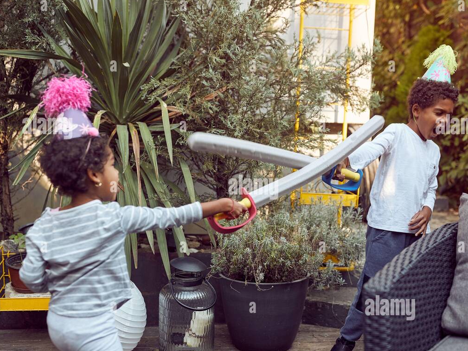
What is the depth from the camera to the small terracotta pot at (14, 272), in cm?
260.9
